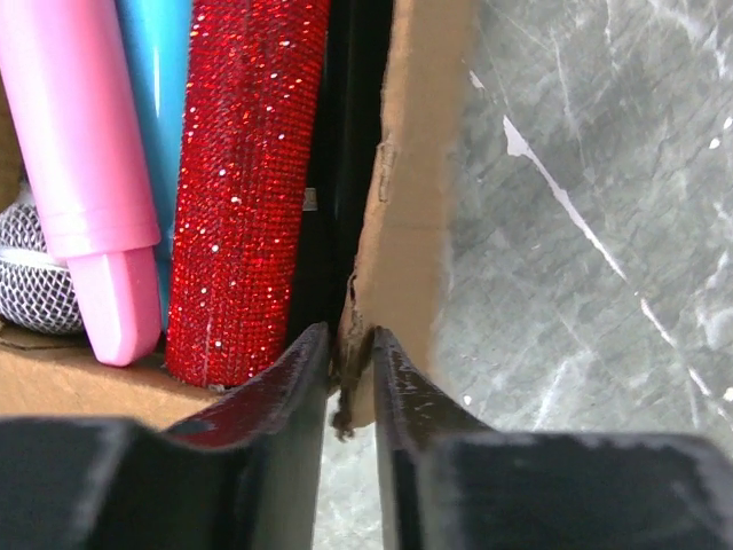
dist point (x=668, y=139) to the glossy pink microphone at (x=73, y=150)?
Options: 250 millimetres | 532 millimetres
250 millimetres
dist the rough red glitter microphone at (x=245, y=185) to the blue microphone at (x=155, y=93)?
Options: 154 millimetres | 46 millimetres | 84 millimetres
46 millimetres
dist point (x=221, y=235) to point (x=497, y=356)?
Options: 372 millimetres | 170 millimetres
170 millimetres
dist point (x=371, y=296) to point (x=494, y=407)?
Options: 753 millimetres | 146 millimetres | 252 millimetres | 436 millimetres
146 millimetres
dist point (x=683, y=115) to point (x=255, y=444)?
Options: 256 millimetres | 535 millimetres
256 millimetres
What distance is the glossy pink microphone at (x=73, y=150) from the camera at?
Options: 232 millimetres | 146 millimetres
146 millimetres
